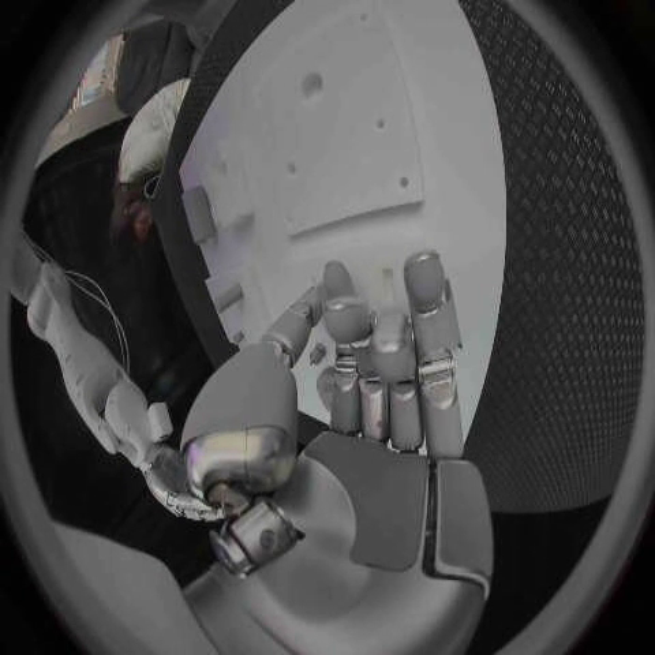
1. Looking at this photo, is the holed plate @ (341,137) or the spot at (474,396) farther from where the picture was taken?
the spot at (474,396)
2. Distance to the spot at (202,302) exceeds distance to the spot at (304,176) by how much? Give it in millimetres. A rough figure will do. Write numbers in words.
two hundred forty-six millimetres
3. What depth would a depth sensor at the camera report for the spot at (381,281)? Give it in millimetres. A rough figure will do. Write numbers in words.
one hundred twenty-five millimetres
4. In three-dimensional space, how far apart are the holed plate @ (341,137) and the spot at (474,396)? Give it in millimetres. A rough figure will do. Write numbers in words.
one hundred eighty-nine millimetres
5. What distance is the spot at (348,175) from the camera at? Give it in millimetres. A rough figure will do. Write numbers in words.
one hundred five millimetres
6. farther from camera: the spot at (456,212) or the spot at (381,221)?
the spot at (381,221)
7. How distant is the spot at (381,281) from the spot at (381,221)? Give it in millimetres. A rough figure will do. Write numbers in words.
thirty-three millimetres
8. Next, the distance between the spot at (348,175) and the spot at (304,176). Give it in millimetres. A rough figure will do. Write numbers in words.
thirty-five millimetres
